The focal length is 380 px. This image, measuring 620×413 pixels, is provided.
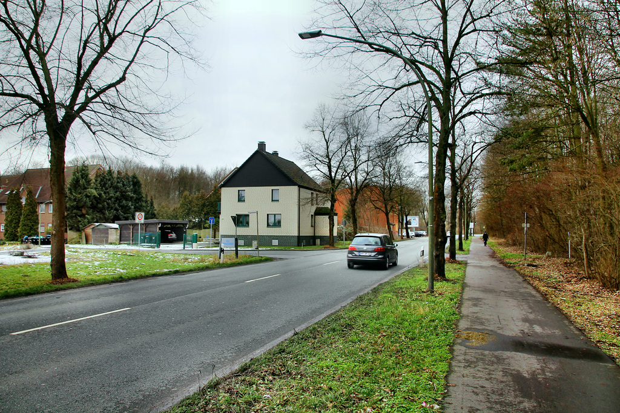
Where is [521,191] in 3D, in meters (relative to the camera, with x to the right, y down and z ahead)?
(12.92, -0.93, 23.39)

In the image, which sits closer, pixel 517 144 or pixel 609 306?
pixel 609 306

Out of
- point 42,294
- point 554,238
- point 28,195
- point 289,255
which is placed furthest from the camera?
point 28,195

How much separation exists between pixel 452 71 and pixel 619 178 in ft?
20.7

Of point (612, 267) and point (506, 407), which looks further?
point (612, 267)

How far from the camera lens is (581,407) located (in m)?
3.78

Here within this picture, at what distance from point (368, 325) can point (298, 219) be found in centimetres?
3472

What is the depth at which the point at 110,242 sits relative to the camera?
4378cm

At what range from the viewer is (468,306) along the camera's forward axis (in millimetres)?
8766

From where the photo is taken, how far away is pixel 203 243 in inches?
1770

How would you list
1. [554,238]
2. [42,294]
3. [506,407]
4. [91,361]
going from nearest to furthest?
[506,407]
[91,361]
[42,294]
[554,238]

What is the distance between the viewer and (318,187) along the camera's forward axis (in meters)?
46.6

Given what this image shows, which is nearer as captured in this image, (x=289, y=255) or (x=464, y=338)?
(x=464, y=338)

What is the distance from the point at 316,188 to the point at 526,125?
33.2 meters

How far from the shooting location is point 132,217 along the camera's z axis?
56.1 meters

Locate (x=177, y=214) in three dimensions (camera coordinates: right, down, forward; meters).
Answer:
(-22.72, 1.35, 65.31)

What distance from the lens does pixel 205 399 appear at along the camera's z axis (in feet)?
12.5

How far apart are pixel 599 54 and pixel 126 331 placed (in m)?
14.8

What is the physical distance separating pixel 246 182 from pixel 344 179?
38.3ft

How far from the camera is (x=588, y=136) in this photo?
472 inches

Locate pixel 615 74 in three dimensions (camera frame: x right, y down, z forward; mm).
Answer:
(8595, -3714, 10750)

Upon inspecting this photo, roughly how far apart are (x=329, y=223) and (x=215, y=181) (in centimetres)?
3851

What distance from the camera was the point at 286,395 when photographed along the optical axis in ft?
12.9
